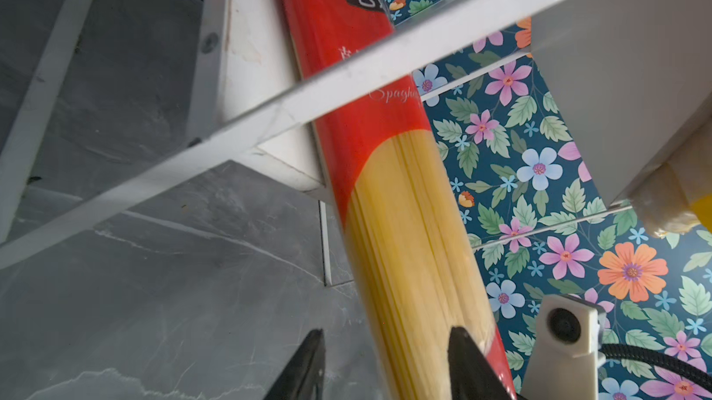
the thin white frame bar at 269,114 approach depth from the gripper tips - 1.7cm.
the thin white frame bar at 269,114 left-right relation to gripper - Left.
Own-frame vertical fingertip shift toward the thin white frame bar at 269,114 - Up.
